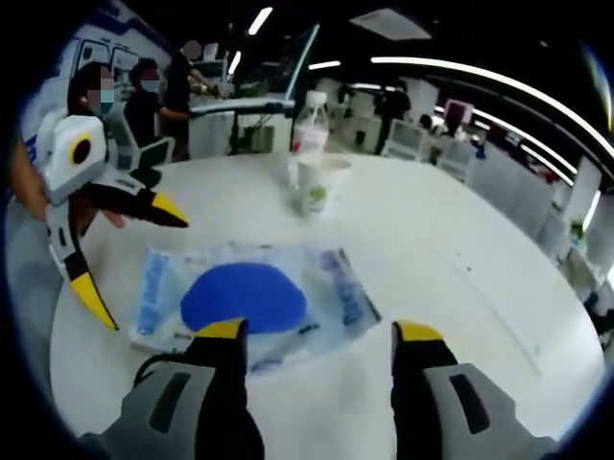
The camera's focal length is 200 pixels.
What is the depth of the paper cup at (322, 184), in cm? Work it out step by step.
Real size: about 5.8 cm
Endpoints: (298, 184), (342, 184)
Size in the image = 342 - 298 = 44 px
Distance = focal length * real size / size in the image = 200 * 5.8 / 44 = 26.4 cm
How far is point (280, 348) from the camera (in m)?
0.14
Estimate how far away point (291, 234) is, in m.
0.26
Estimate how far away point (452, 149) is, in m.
2.04
